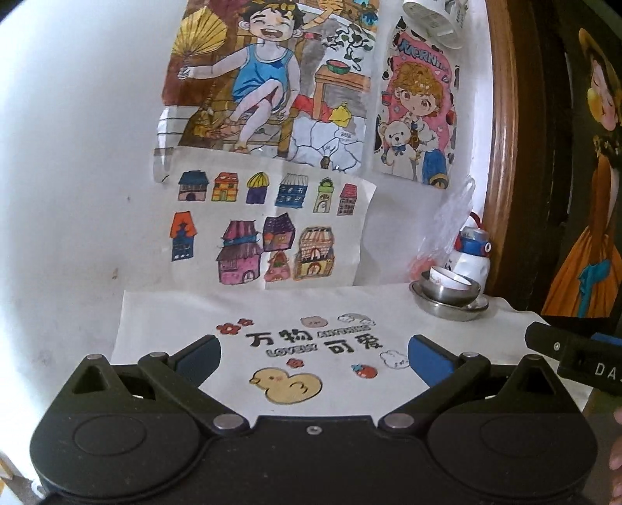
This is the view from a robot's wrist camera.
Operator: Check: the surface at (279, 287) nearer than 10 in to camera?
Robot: no
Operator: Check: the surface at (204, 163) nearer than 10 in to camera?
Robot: no
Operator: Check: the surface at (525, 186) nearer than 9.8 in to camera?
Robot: no
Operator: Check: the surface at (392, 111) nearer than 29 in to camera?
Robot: yes
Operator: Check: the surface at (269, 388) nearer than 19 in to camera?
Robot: yes
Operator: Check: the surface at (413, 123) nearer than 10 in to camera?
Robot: no
